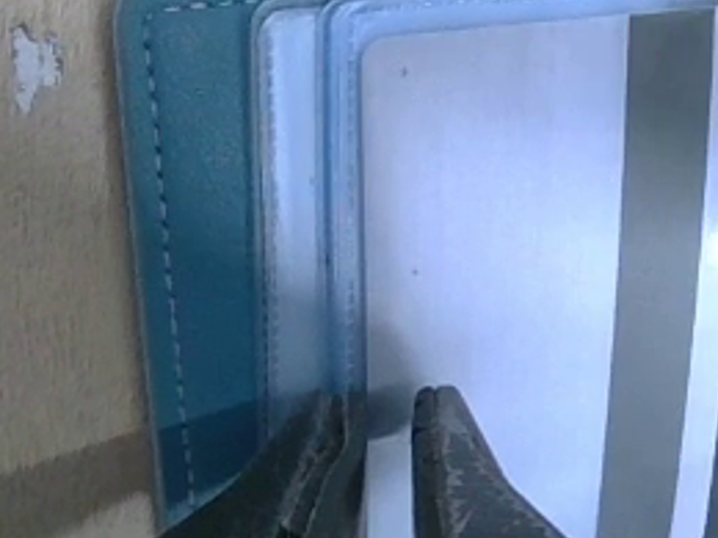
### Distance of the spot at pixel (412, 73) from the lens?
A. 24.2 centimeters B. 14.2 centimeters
B

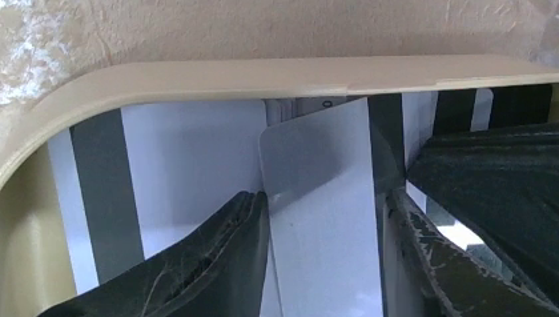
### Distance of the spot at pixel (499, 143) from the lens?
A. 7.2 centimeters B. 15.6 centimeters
B

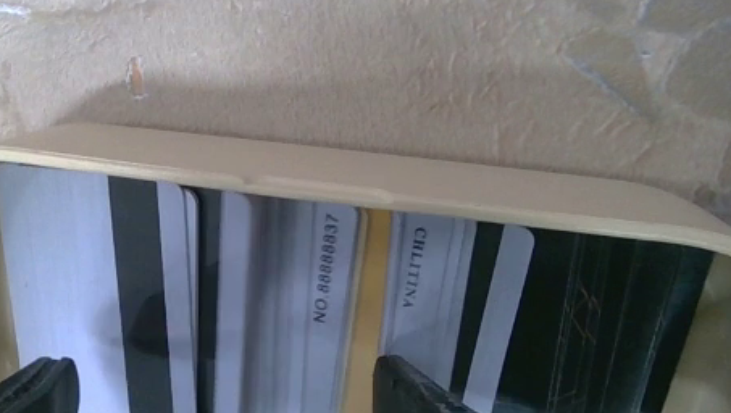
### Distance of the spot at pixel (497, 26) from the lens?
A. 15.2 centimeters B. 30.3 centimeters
A

